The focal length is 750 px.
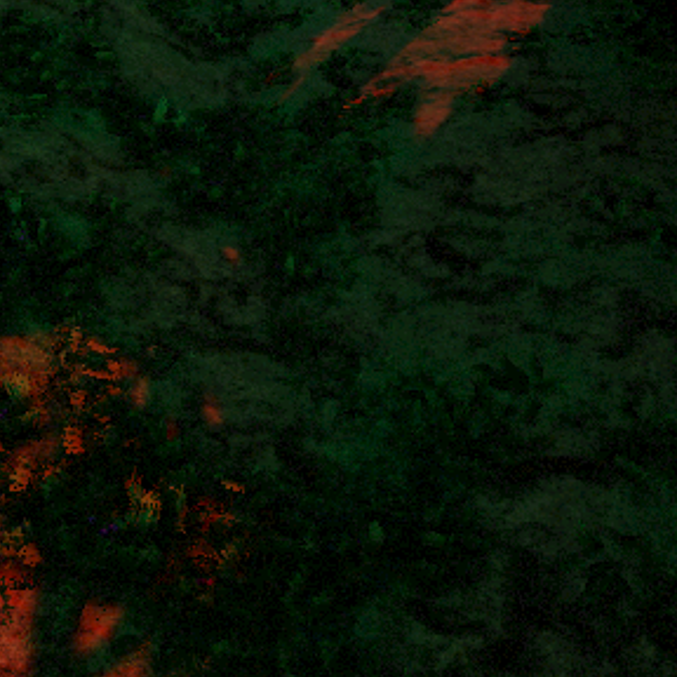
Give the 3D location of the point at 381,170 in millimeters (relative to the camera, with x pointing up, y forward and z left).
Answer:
(2164, 9342, -549)

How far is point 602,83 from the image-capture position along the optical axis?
9831 millimetres

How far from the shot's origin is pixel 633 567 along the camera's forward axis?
5.77 m

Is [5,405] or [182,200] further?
[182,200]

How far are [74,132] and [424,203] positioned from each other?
440 cm

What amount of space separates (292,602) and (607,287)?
4.38 m

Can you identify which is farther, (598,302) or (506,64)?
(506,64)

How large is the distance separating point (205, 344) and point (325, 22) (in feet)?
24.5

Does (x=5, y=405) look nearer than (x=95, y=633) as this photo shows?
No

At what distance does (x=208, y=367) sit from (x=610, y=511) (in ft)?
11.9

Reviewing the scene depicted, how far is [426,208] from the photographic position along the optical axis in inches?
344

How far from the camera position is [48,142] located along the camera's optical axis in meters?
8.65

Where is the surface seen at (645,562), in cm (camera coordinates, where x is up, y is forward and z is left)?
(-159, 578, -223)

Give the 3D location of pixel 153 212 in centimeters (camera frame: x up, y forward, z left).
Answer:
(151, 868, 217)

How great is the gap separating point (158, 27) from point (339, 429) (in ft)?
26.2

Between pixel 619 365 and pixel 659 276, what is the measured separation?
1.24 meters

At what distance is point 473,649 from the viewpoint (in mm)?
5336

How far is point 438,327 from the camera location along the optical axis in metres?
7.53

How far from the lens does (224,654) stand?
16.1ft

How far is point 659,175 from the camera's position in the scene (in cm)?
848

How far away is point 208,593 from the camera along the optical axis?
516cm

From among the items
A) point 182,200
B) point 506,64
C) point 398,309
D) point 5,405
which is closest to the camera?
point 5,405

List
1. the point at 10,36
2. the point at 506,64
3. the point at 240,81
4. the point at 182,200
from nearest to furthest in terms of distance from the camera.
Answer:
the point at 182,200
the point at 10,36
the point at 506,64
the point at 240,81
